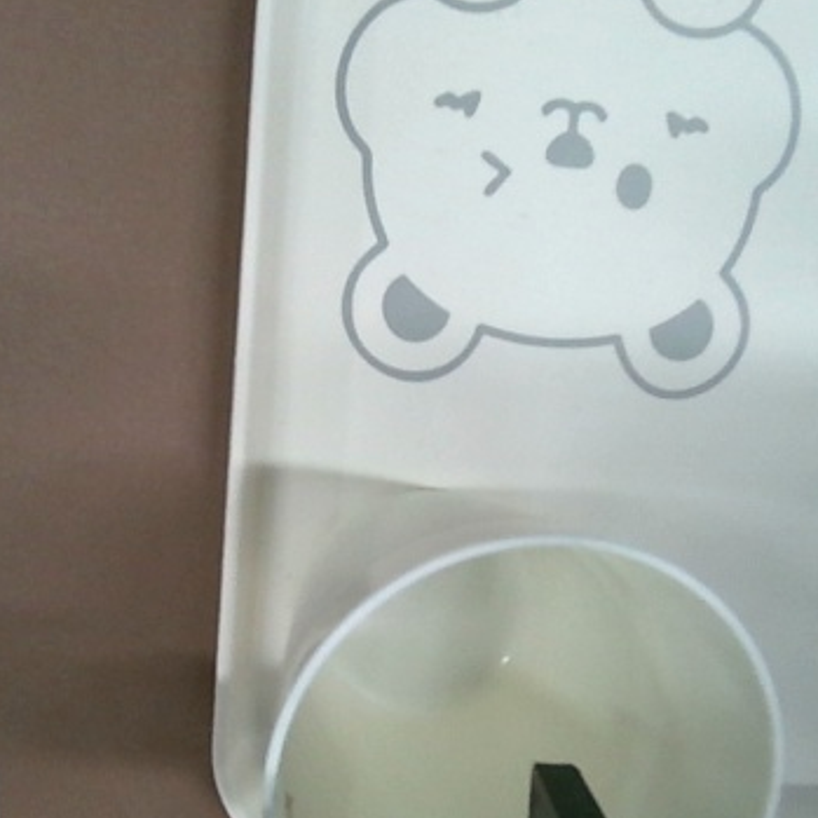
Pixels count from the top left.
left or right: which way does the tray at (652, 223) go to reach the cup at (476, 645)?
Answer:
left
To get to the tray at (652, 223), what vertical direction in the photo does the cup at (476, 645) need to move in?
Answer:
up
